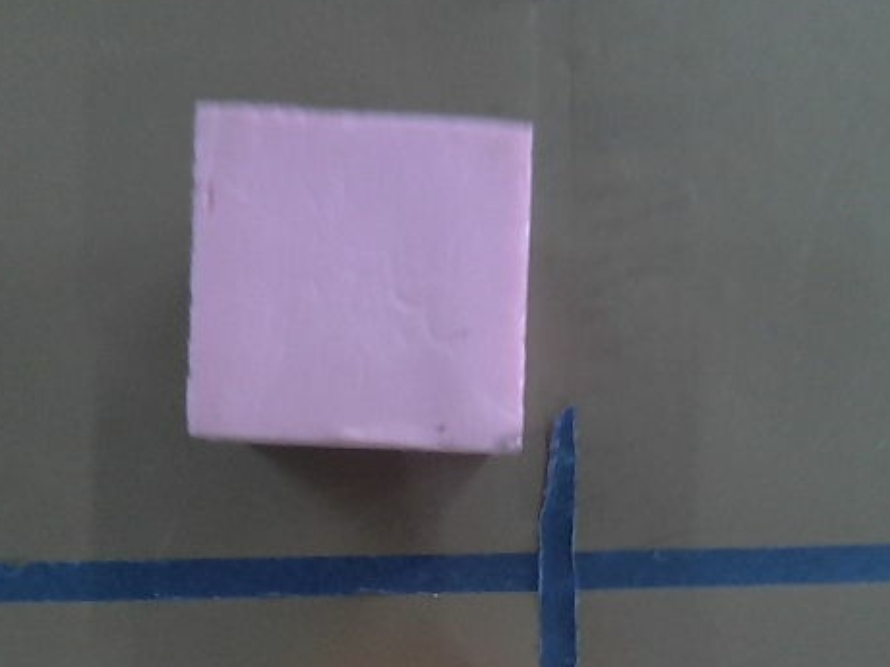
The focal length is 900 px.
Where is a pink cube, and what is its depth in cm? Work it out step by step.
Location: (360, 275)
Edge pixels: (190, 272), (526, 286)
Apparent size = sqrt((526 - 190)**2 + (286 - 272)**2) = 336 px
Actual size ~ 6.2 cm
Distance = focal length * actual size / apparent size = 900 * 6.2 / 336 = 16.6 cm
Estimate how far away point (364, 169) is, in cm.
16.7
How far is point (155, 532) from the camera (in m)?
0.220
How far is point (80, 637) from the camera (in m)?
0.218
